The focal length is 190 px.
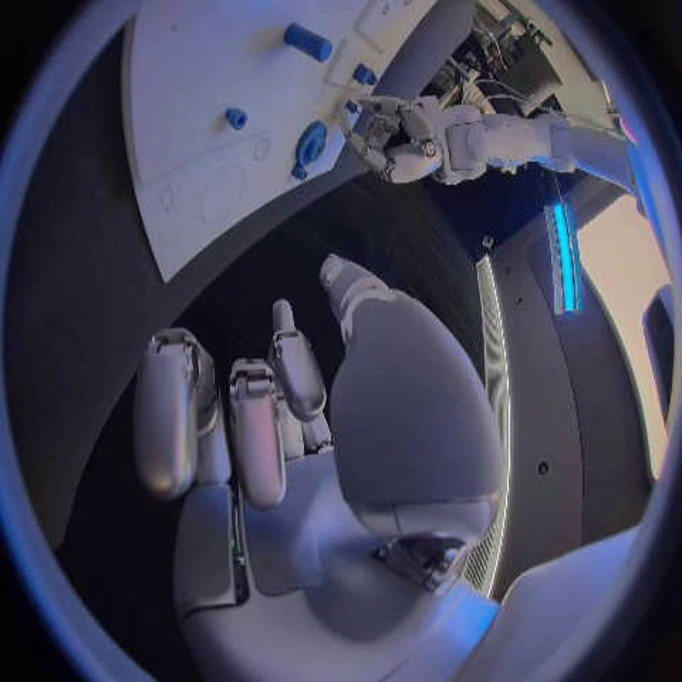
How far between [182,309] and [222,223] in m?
0.128

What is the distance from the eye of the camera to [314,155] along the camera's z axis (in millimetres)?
243

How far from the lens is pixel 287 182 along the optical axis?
271 millimetres

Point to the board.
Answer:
[185, 100]

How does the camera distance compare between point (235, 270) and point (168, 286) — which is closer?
point (168, 286)

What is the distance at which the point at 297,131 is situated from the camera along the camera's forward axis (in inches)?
7.55

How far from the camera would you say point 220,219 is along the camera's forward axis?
195 millimetres

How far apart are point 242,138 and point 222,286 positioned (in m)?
0.205

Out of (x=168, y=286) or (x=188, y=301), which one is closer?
(x=168, y=286)

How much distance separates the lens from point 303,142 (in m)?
0.210

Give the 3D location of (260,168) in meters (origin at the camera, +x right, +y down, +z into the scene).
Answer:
(-0.094, -0.172, 0.192)

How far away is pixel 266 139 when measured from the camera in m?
0.162

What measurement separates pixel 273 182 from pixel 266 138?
3.13 inches

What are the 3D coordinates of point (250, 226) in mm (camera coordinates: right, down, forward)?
(-150, -161, 296)

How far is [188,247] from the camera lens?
6.73 inches

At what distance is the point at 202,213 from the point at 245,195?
2.61 inches

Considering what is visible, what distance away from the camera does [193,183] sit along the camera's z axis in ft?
0.404
